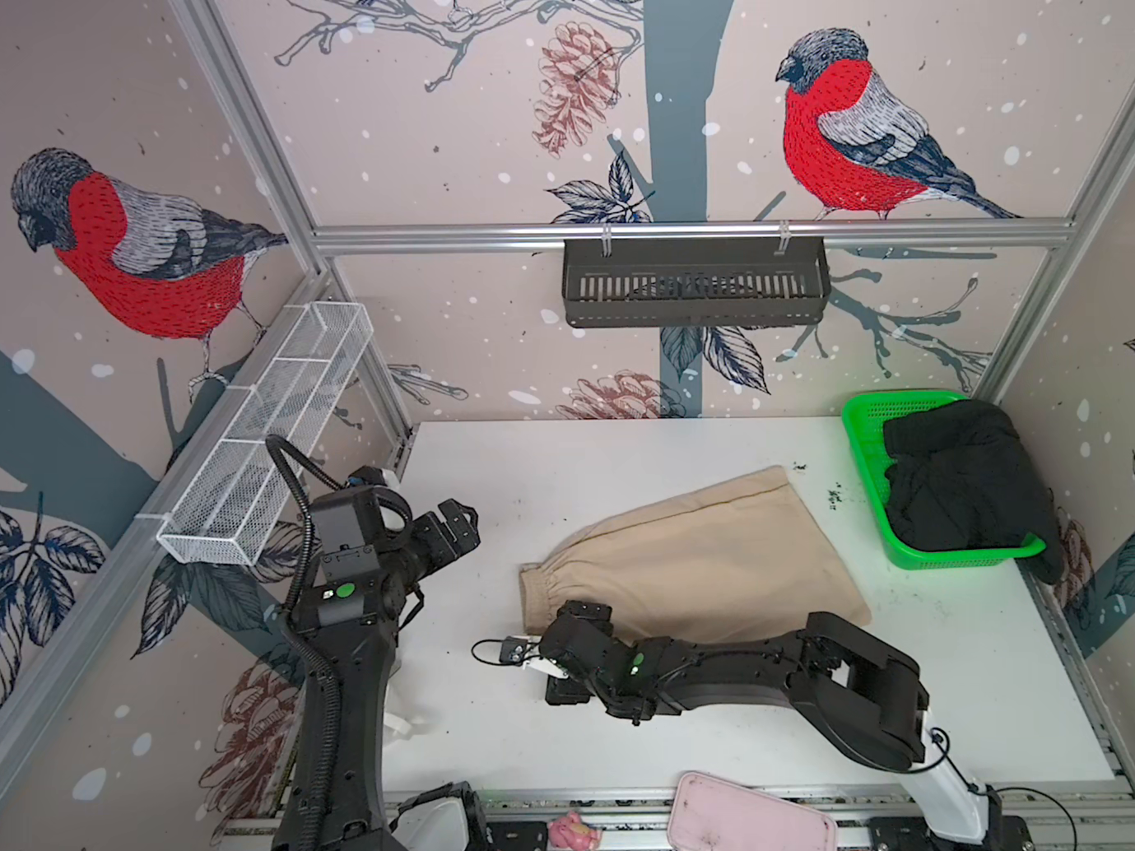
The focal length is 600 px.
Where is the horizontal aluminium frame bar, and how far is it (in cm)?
(578, 236), 92.7 cm
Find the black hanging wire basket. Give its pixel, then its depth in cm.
(633, 281), 95.3 cm
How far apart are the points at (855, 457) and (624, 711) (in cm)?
63.6
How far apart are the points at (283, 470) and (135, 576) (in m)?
0.20
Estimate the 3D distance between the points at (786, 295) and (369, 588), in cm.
72.3
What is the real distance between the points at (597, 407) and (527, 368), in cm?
16.3
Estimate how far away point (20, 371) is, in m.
0.54
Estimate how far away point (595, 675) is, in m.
0.67
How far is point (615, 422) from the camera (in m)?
1.27
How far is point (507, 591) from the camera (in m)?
0.98
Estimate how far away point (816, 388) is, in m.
1.21
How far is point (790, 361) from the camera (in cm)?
116.6
